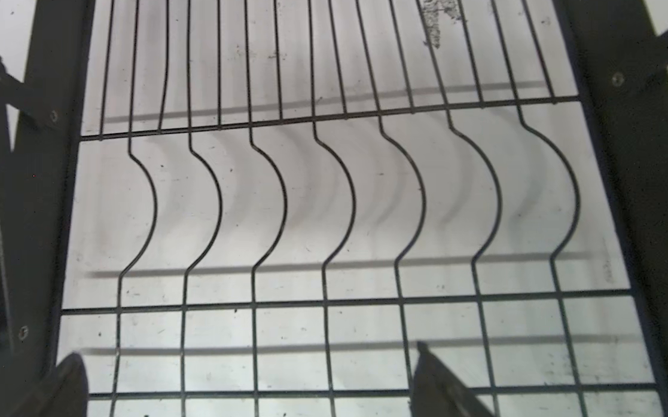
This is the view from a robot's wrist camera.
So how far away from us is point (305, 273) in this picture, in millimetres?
Around 223 millimetres
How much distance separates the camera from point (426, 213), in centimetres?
Around 23.0 centimetres
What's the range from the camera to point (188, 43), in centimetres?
Around 23.6 centimetres
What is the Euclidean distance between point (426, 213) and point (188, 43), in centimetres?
Around 17.0 centimetres
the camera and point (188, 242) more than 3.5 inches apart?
Yes
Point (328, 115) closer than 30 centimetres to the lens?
Yes
